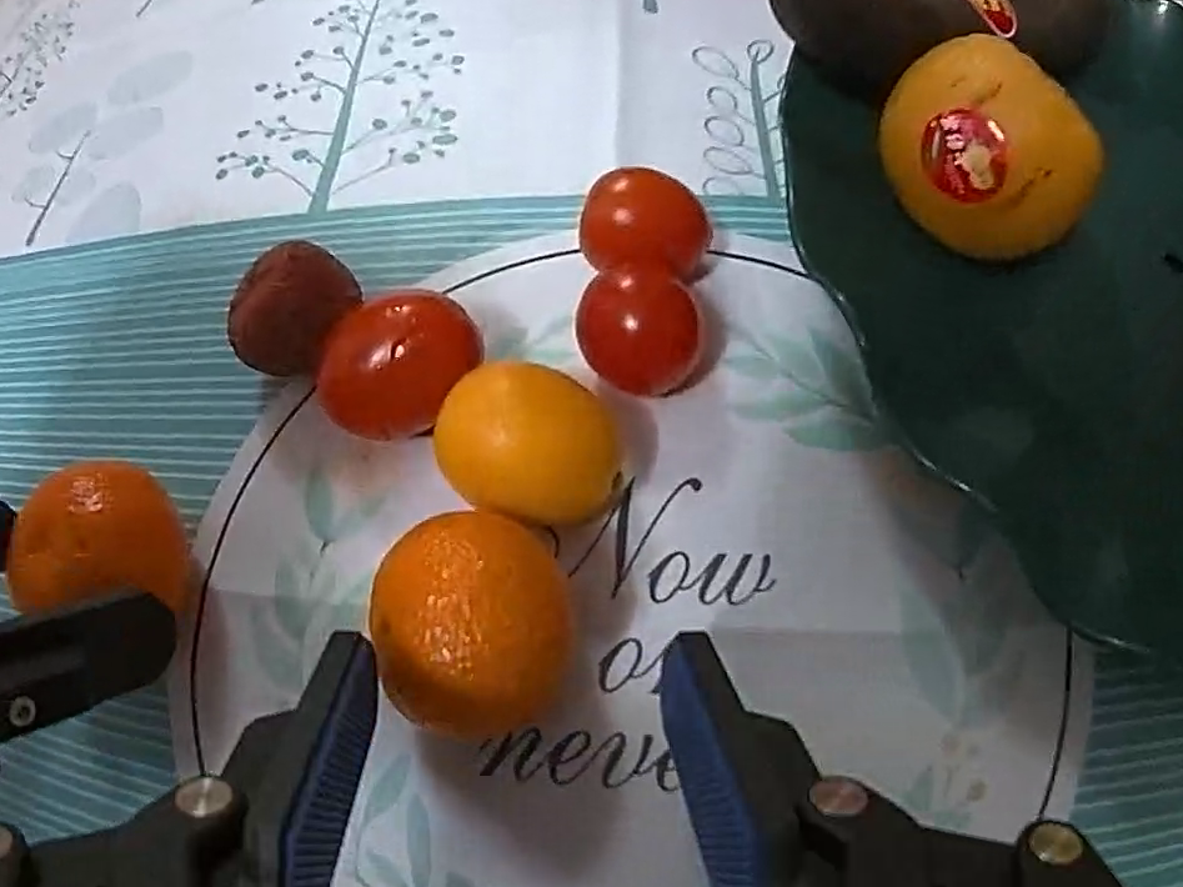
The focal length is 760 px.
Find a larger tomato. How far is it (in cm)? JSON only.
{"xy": [392, 355], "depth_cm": 15.2}
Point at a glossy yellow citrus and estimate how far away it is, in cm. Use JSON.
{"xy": [525, 440], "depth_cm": 13.7}
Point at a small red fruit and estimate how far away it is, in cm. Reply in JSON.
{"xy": [636, 316], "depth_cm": 15.0}
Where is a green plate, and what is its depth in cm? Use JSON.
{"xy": [1101, 389], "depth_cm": 13.9}
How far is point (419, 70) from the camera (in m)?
0.229
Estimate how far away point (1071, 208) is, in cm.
12.4
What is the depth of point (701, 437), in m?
0.160
